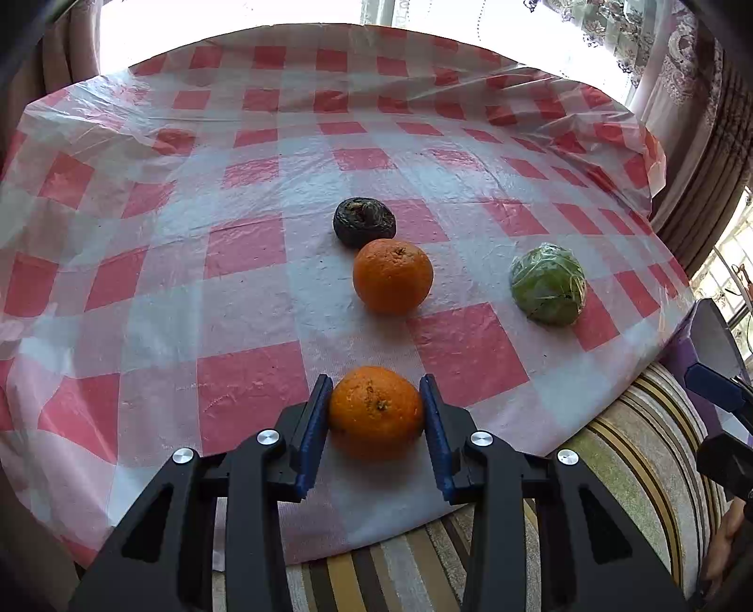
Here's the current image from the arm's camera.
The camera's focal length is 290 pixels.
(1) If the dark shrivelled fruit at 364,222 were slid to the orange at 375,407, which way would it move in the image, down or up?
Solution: down
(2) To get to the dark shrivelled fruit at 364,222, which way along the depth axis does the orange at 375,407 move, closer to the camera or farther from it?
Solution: farther
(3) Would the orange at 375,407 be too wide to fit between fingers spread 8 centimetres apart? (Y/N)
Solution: N
